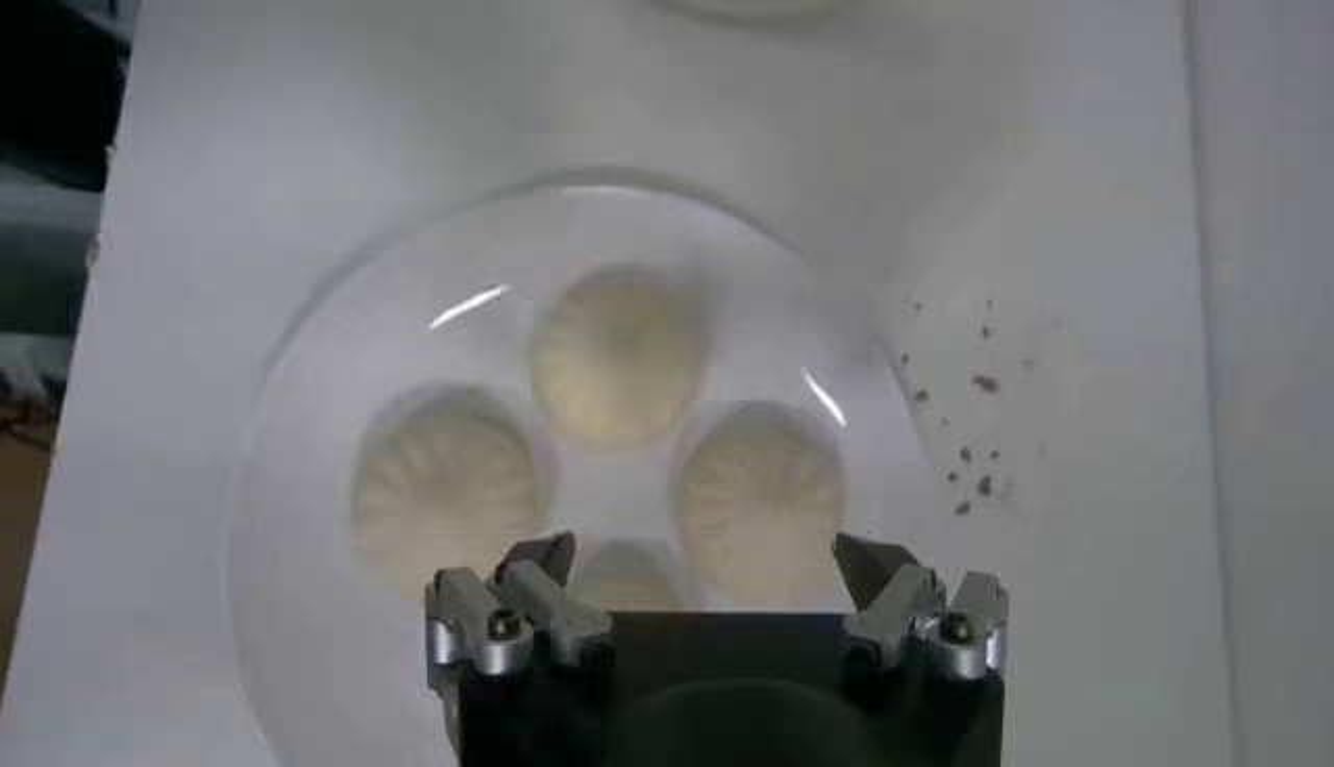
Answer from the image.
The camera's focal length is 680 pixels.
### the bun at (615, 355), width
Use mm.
about 86 millimetres

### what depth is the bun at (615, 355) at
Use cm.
about 33.6 centimetres

